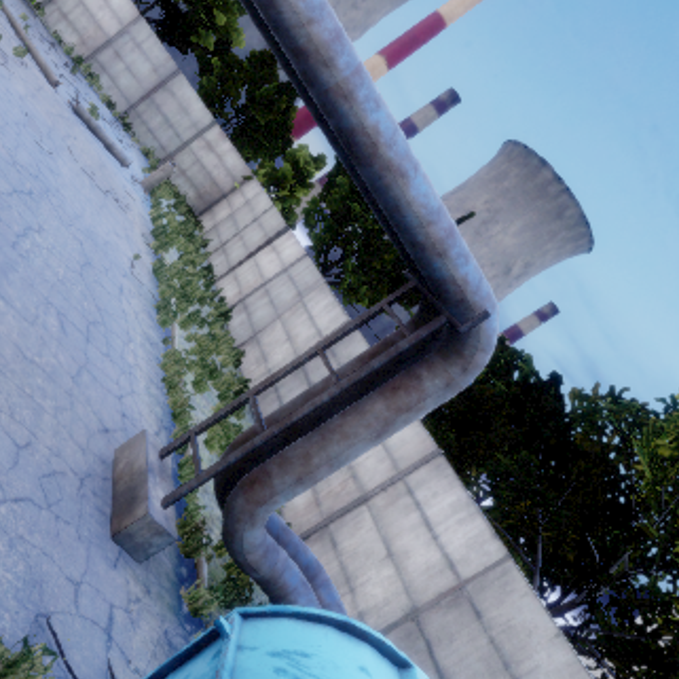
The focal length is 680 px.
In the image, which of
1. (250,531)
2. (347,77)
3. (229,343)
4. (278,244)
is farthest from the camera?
(278,244)

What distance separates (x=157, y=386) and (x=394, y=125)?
7.89m

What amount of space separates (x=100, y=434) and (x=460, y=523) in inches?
270

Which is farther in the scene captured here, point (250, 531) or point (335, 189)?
point (335, 189)

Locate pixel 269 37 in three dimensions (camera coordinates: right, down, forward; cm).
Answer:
(-76, -318, 694)

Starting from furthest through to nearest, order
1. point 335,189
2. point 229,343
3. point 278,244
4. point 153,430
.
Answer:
point 335,189
point 278,244
point 229,343
point 153,430

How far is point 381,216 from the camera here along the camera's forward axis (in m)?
8.26

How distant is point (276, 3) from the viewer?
596 centimetres

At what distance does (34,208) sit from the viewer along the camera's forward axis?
12409 millimetres

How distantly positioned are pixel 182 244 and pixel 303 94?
17877 mm

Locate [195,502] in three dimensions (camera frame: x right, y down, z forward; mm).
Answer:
(-2380, 2624, 10829)

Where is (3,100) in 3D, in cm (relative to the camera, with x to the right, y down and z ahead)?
(-803, -572, 1485)

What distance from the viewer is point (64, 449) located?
320 inches

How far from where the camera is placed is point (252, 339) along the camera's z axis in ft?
71.1

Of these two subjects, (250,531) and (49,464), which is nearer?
(49,464)

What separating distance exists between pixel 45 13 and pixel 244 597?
2770cm

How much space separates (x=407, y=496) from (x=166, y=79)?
81.2 ft

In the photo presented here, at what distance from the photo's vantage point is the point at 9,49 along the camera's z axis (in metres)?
18.7

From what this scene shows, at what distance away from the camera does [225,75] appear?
109ft

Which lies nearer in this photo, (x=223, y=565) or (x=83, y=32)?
(x=223, y=565)

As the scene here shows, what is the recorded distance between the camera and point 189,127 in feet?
105

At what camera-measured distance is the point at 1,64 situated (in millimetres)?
16230

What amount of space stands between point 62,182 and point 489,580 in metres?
12.3
